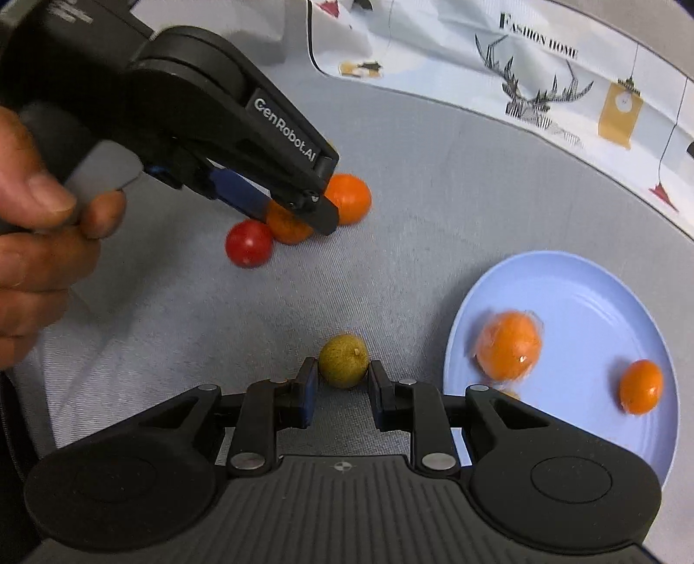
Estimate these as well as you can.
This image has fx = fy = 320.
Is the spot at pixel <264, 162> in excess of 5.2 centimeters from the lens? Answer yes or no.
yes
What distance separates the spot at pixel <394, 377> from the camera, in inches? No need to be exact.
7 inches
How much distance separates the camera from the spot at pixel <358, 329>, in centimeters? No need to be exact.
19 centimeters
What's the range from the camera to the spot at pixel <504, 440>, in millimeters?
61 millimeters
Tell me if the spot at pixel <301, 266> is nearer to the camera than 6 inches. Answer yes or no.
no
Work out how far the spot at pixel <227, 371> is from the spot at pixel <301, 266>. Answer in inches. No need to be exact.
3 inches
